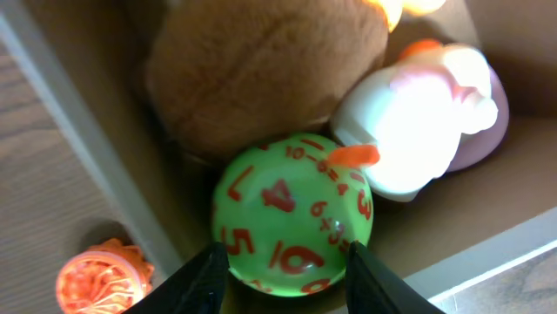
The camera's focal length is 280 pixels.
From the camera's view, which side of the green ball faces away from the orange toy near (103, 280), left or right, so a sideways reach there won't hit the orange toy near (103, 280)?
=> Right.
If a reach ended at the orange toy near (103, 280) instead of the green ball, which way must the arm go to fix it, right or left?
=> Right.
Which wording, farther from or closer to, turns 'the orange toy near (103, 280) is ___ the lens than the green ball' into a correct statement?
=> Farther from.
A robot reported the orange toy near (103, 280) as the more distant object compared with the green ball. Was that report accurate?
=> Yes.
